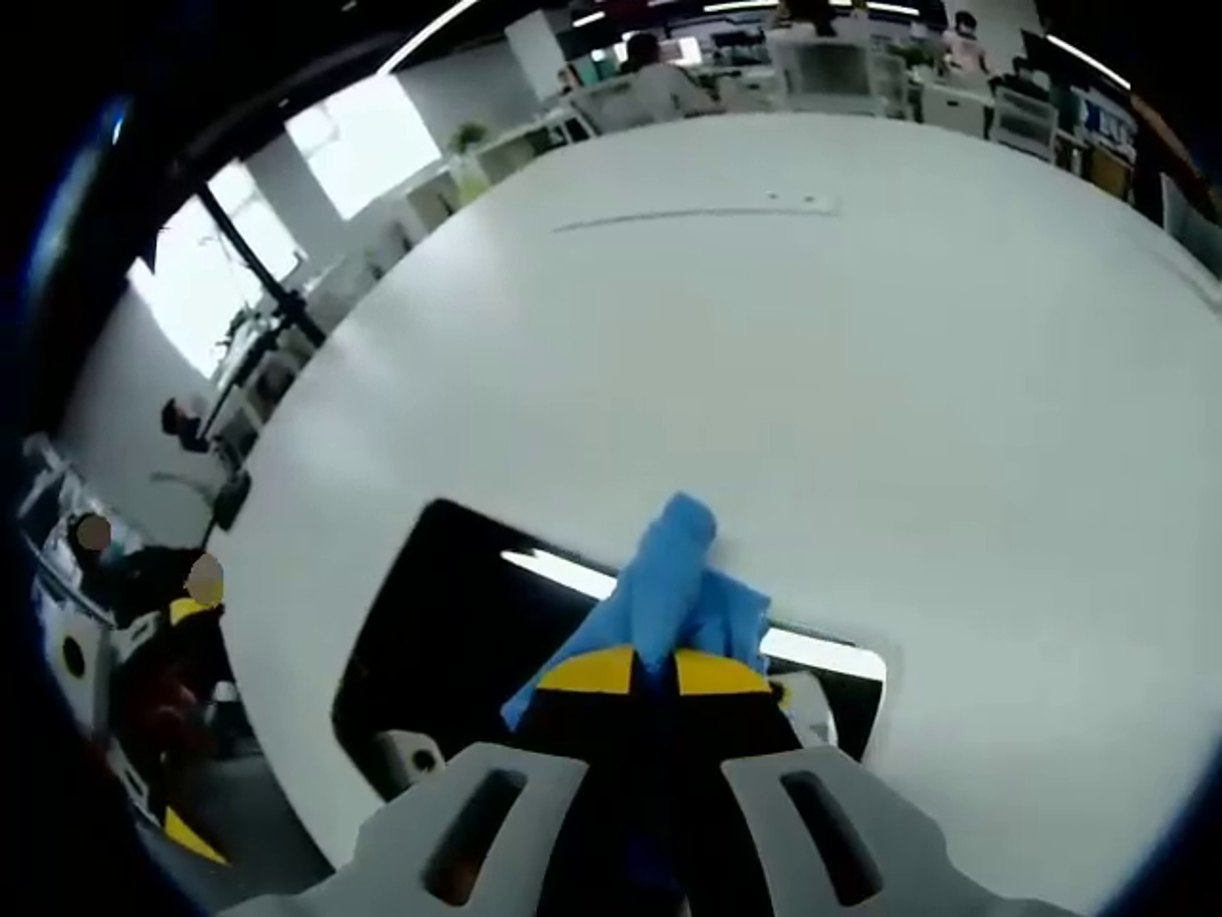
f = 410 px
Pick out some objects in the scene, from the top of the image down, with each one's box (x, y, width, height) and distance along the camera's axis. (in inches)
green potted plant: [449, 122, 40, 82]; 109.5 in
black tablet: [332, 499, 550, 298]; 6.5 in

